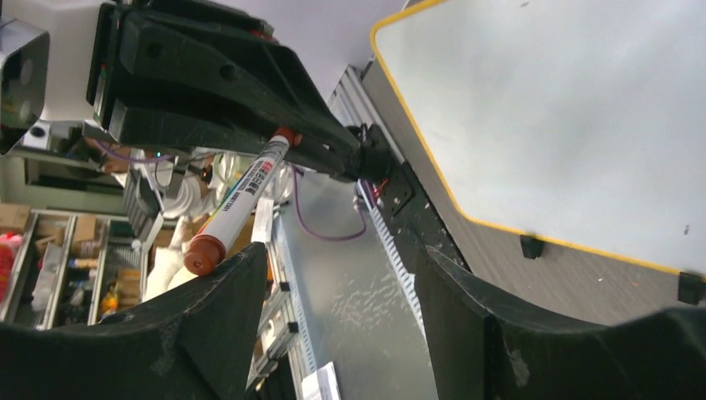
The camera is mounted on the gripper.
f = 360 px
**Relative to the gripper, how far over to the left or right is the whiteboard at <550, 89>, in m?**
Maybe 0.155 metres right.

**Estimate how much forward motion is left before the fingertips draw even with the whiteboard at <550, 89>. (Unit: m)**
Around 0.155 metres forward.

**What's the depth to the white plastic marker, in m?**
Approximately 0.105 metres.

**left/right distance from the fingertips to the white plastic marker
(Unit: m)**
Probably 0.036 metres left.

